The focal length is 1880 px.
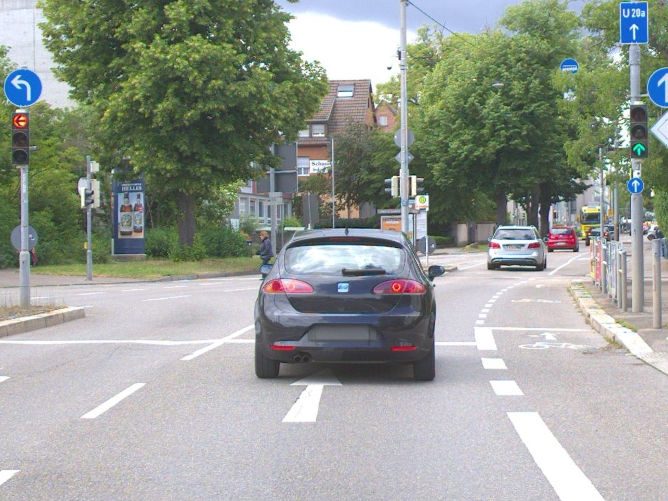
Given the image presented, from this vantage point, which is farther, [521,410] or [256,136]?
[256,136]

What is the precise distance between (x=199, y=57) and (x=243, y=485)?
54.1m

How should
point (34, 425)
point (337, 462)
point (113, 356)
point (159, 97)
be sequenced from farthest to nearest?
point (159, 97) → point (113, 356) → point (34, 425) → point (337, 462)

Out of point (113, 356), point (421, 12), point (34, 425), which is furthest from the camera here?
point (421, 12)

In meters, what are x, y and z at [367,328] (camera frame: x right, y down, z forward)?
(0.31, 0.69, 16.85)

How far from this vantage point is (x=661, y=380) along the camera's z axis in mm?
18449

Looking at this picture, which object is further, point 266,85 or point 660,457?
point 266,85

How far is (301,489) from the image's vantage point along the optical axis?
10961 mm

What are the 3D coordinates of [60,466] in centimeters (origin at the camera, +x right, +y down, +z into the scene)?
(-172, 135, 1185)

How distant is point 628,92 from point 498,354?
71.1 feet

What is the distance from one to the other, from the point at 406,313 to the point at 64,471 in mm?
5854

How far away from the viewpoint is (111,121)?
7077cm

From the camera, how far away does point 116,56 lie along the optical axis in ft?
224

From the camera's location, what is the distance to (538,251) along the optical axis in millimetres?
60448

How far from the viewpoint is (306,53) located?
70.1 m

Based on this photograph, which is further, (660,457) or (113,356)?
(113,356)

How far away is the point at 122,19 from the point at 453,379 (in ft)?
168

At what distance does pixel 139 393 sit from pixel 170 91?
4910 centimetres

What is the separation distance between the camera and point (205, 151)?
65.9 metres

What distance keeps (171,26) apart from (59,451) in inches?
2133

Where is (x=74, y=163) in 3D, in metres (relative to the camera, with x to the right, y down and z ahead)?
(-10.02, -3.36, 72.79)

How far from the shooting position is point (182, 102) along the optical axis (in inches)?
2541

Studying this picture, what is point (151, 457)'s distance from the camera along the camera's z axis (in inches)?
489
